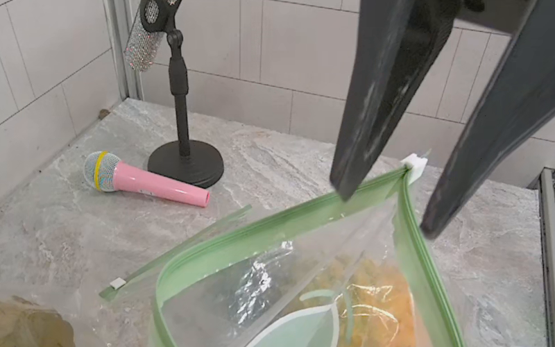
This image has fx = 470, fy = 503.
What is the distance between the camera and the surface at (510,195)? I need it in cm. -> 70.2 cm
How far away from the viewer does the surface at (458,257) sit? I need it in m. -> 0.588 m
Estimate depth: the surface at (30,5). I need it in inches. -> 26.5 in
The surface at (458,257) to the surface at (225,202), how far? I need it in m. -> 0.312 m
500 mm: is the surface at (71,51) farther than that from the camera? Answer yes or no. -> yes
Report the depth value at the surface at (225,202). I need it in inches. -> 25.6 in
